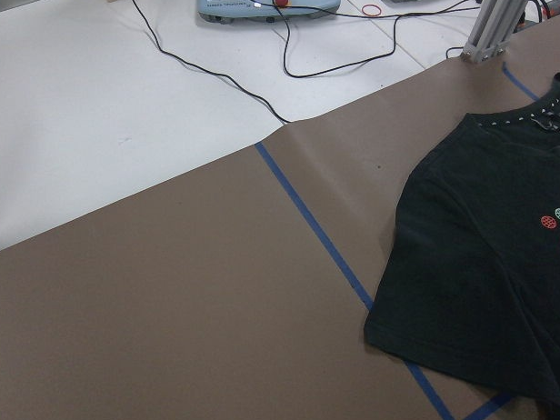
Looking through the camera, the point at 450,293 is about 45.6 cm away.
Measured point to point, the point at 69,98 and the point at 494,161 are 70.9 cm apart.
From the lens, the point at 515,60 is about 66.4 cm away.
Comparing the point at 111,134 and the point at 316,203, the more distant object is the point at 111,134.
